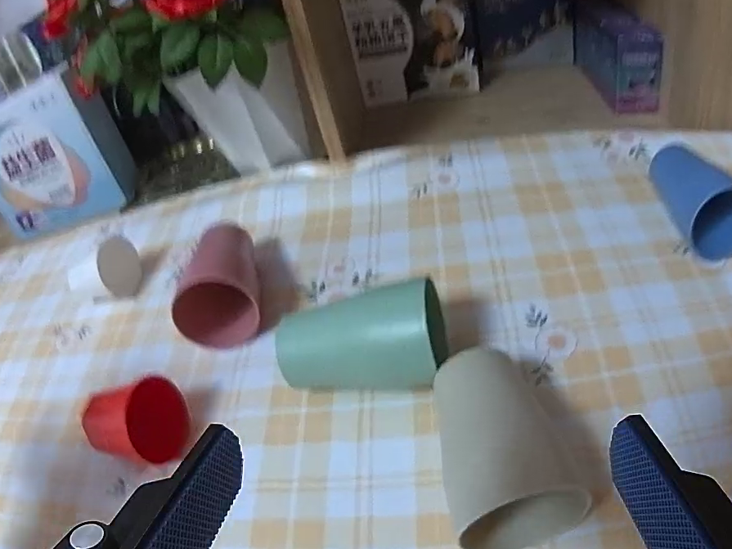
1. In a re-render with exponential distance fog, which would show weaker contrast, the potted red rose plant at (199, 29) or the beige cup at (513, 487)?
the potted red rose plant
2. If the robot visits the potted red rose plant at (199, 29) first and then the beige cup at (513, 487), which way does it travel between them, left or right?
right
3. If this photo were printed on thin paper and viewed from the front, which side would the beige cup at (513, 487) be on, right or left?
right
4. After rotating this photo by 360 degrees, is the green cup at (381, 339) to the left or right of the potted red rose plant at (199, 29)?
right
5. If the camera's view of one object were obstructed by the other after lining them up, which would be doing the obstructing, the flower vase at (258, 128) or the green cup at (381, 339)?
the green cup
